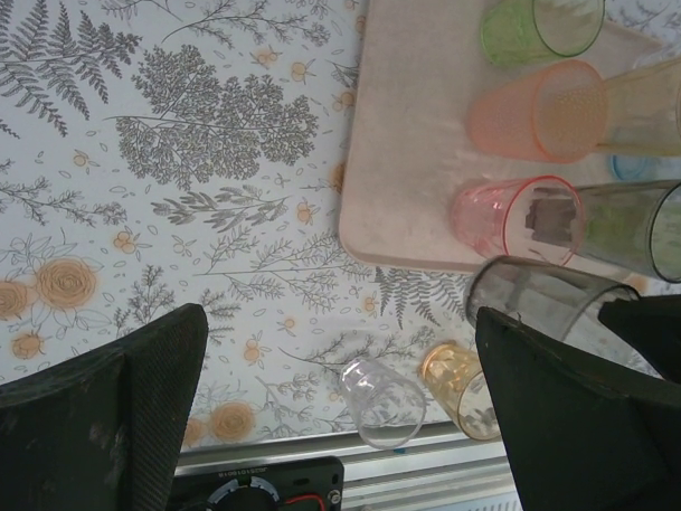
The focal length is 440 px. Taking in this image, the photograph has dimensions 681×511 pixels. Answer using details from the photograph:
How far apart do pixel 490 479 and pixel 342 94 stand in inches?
18.12

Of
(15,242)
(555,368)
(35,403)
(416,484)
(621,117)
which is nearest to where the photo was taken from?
(35,403)

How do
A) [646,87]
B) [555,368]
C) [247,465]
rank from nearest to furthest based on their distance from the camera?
1. [555,368]
2. [646,87]
3. [247,465]

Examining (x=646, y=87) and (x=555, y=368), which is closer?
(x=555, y=368)

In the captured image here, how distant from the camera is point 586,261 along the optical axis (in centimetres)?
49.9

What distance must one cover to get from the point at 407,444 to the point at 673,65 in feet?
1.347

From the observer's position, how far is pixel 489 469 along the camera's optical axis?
51.1 cm

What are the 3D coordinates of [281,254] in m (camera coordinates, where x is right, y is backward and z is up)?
(-0.052, -0.382, 0.001)

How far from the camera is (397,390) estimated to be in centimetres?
44.1

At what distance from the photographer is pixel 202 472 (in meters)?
0.393

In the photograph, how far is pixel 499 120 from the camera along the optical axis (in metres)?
0.364

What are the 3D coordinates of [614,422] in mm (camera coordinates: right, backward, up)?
(47, -74, -28)

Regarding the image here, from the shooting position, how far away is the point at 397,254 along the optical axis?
0.418 meters

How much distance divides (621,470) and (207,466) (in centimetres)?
39.5

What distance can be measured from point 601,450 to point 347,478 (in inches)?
16.50

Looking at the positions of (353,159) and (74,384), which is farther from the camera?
(353,159)

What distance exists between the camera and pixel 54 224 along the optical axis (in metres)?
0.320

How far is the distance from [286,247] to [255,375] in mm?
119

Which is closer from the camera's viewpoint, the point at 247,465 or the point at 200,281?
the point at 200,281

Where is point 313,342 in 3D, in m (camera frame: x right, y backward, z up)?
(-0.025, -0.407, -0.081)

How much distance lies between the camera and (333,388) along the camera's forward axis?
42.3cm

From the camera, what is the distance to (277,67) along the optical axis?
0.355 meters

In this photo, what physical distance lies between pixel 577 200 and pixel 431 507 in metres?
0.367
